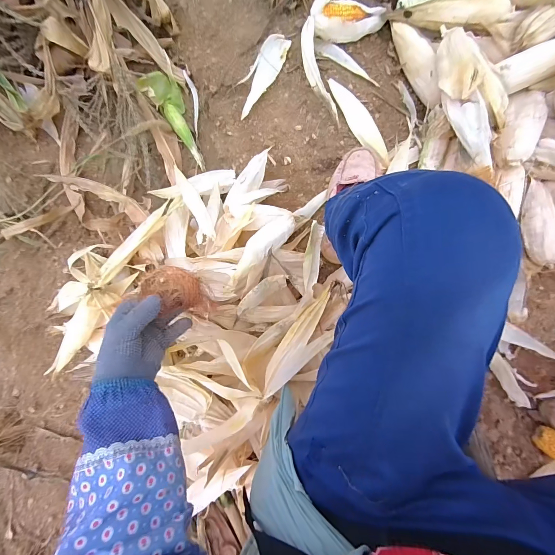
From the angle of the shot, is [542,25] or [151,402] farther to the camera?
[542,25]

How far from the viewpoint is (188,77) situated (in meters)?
0.774

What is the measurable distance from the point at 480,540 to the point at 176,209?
684mm

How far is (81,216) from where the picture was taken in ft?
2.651

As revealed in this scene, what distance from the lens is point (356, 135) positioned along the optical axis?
649mm

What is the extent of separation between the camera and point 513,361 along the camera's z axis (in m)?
0.610

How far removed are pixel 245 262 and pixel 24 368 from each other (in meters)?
0.703

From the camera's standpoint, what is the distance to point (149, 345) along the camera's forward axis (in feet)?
1.212

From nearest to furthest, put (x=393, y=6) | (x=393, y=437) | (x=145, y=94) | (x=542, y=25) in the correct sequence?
(x=393, y=437)
(x=542, y=25)
(x=393, y=6)
(x=145, y=94)

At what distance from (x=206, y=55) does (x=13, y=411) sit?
102.7cm

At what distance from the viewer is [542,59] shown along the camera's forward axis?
54.7 cm

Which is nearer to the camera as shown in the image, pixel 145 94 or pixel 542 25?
pixel 542 25

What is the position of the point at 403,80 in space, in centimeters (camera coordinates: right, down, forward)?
(27.7, -43.3, 65.9)

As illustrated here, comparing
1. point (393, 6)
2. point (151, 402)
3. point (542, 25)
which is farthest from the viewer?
point (393, 6)

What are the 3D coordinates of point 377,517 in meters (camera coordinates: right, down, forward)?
(0.084, 0.201, 0.251)

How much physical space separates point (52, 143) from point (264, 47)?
0.661 metres

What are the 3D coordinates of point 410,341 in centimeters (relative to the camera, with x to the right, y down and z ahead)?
(9.2, 4.4, 20.6)

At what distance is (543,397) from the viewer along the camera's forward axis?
0.599 m

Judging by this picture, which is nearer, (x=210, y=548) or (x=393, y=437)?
(x=393, y=437)

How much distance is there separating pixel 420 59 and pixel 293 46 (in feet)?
0.890

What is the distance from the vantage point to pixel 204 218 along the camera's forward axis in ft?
2.063

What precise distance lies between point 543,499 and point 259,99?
0.794 meters

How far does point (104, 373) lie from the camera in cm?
33.1
